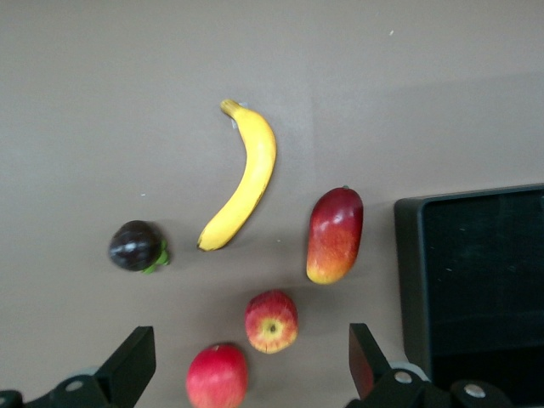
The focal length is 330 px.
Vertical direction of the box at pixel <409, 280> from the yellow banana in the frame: down
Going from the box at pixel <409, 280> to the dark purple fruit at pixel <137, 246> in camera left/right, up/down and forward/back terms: 12.7 inches left, 1.7 inches up and 0.4 inches back.
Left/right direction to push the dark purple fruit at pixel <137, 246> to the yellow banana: right.
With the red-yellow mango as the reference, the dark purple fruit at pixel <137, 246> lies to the left in the picture.
